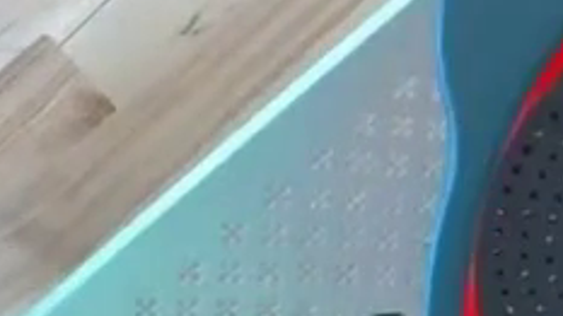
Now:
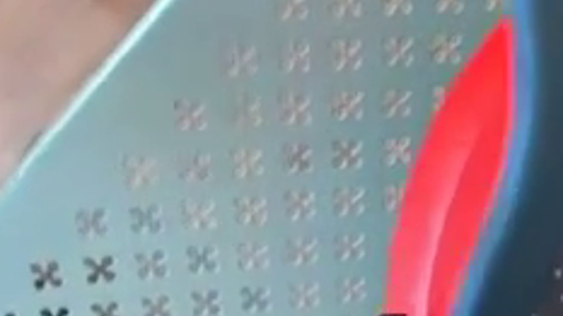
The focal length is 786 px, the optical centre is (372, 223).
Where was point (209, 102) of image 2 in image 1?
out of view
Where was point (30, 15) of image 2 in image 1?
out of view
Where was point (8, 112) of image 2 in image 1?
out of view
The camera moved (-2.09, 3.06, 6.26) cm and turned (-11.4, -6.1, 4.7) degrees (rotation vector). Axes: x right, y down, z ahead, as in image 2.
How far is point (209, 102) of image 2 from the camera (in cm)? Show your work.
Same point in image 1: out of view, so can't triangulate
Depth by eye ≈ 16.6 cm
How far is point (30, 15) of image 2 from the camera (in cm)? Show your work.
Same point in image 1: out of view, so can't triangulate
Depth by eye ≈ 29.3 cm
